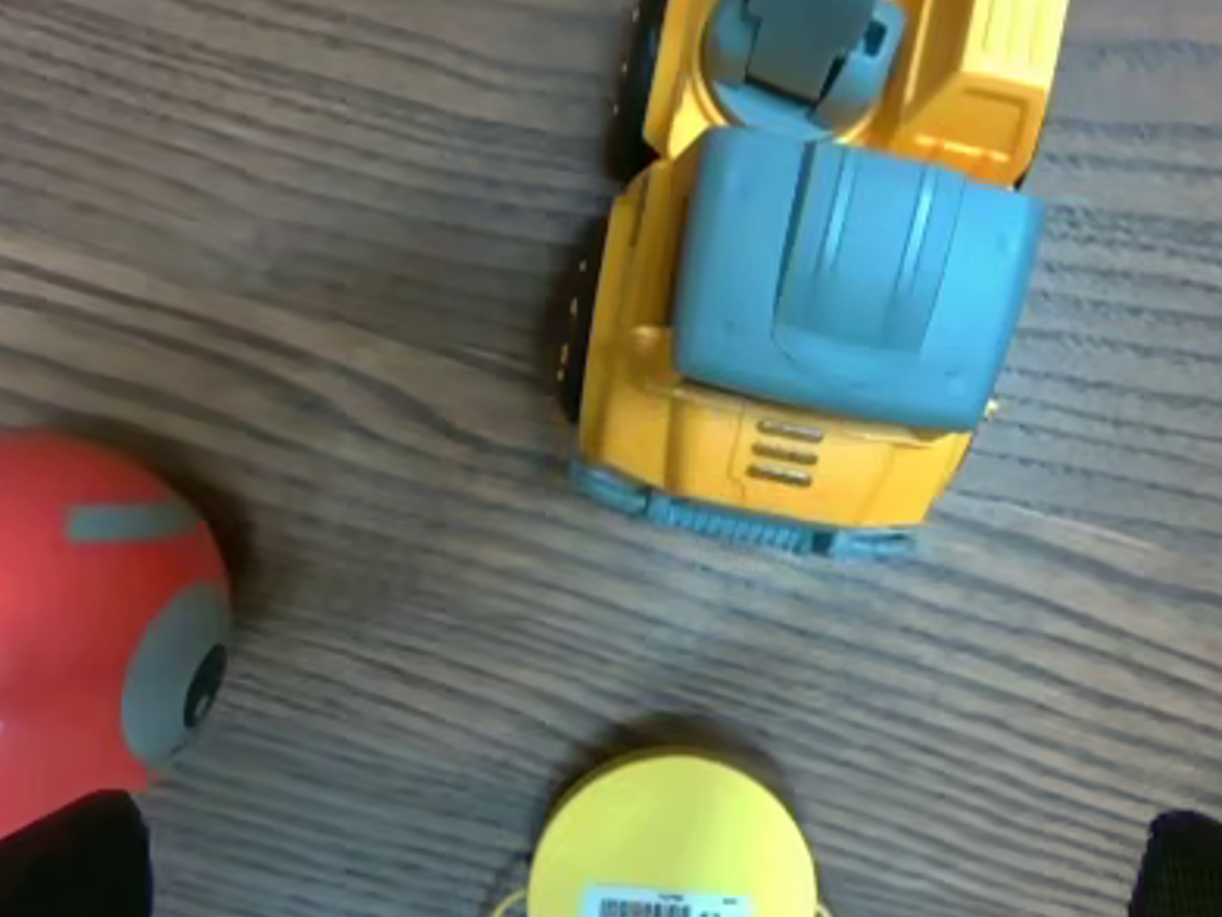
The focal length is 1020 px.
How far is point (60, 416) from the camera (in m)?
0.173
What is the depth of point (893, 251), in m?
0.111
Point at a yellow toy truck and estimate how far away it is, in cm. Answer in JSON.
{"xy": [821, 235], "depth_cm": 11.1}
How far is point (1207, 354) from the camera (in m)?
0.184
